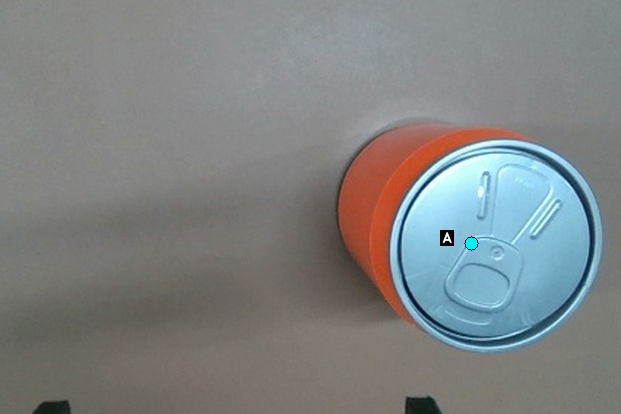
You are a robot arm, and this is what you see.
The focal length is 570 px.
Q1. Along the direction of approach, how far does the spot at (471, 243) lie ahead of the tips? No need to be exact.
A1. I'd say 262 mm.

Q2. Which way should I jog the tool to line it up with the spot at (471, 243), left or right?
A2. I'd say right.

